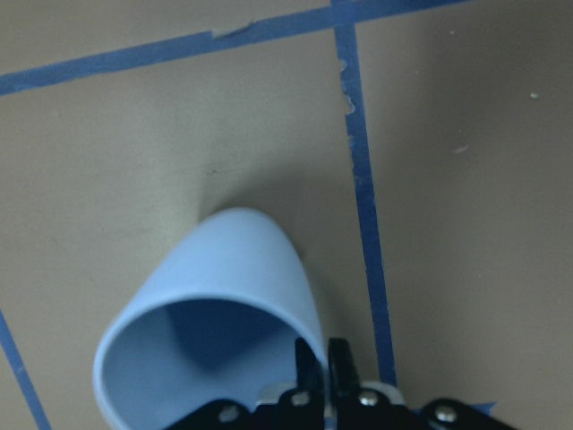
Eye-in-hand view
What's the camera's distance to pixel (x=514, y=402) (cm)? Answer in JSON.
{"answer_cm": 25.6}
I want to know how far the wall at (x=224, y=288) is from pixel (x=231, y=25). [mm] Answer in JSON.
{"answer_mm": 136}
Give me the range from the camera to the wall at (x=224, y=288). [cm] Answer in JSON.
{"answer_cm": 13.2}
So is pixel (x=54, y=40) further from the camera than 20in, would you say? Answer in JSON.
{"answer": false}
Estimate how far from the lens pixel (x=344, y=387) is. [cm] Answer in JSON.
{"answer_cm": 12.2}
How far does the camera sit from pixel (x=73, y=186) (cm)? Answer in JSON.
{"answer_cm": 23.5}
